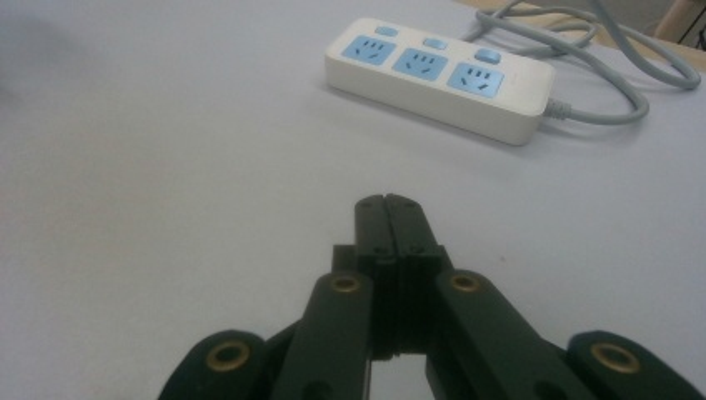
Pixel [580, 44] farther than pixel [640, 312] by? A rough figure will do. Say it as you would aloud. -> Six inches
what's the real distance pixel [623, 280] to the white power strip at pixel [442, 79]
A rough figure will do. Say it as you would aloud. -> Seven inches
How much distance separates the camera from the white power strip at pixel [442, 79]? A rough figure will do. Say it as you would aloud. -> Ten inches
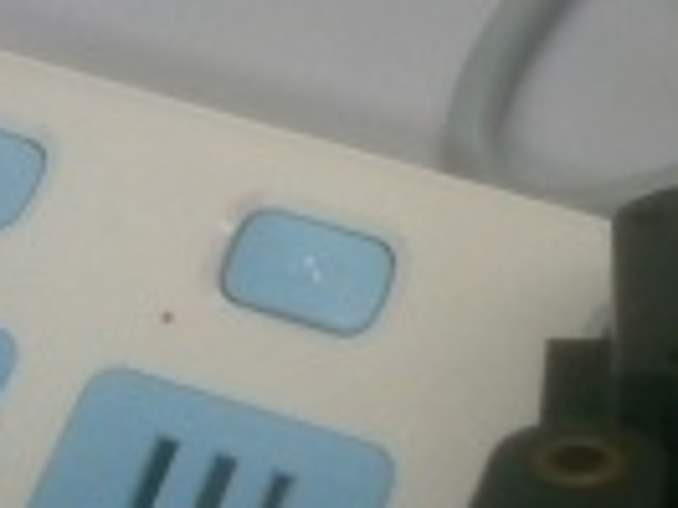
what's the real distance pixel [516, 484] to pixel [300, 310]
A rough figure will do. Say it as you would aloud. -> Two inches
How much distance separates the camera from the blue switch at pixel [310, 269]? A rough figure will do. Say it as you would aloud. -> Five inches
